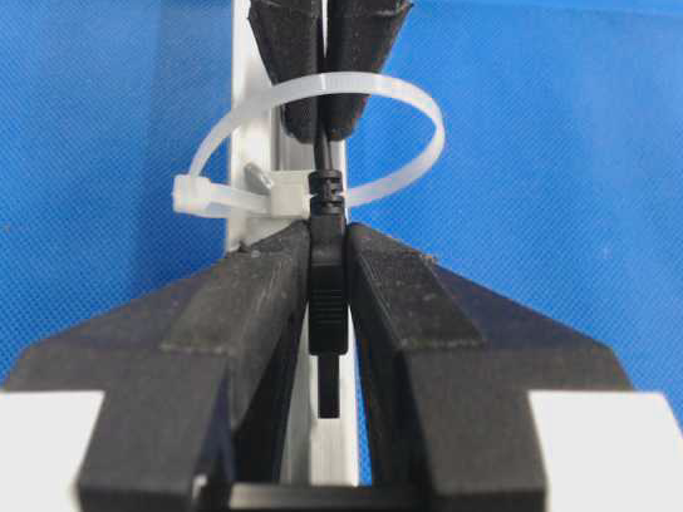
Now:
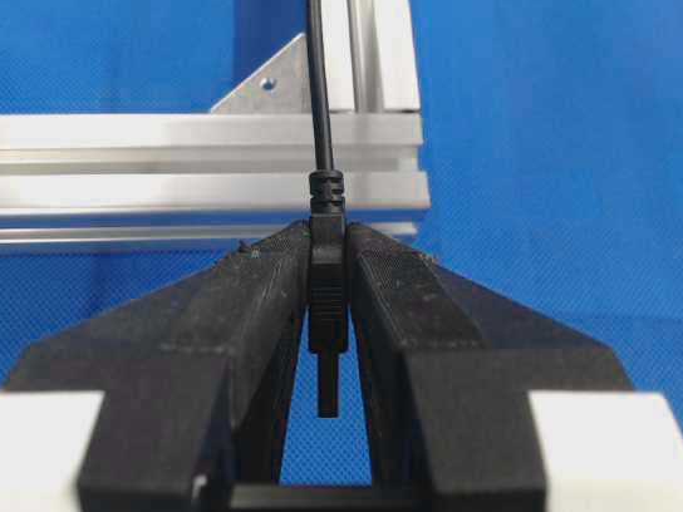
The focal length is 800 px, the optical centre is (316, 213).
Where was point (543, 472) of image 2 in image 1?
on the gripper
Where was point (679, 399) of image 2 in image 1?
out of view
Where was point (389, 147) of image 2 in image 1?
out of view
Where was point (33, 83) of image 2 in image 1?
out of view
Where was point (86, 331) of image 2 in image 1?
on the gripper
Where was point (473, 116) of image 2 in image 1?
out of view
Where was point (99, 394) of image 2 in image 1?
on the gripper
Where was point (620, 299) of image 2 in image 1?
out of view
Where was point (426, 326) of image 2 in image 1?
on the gripper
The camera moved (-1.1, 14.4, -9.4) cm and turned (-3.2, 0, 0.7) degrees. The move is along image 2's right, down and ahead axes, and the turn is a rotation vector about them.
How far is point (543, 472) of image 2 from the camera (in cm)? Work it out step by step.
Match in image 1: it moves with the camera, so can't triangulate
Depth ≈ 6.0 cm
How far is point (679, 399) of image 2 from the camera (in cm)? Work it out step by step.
Match in image 1: out of view, so can't triangulate
Depth ≈ 22.3 cm
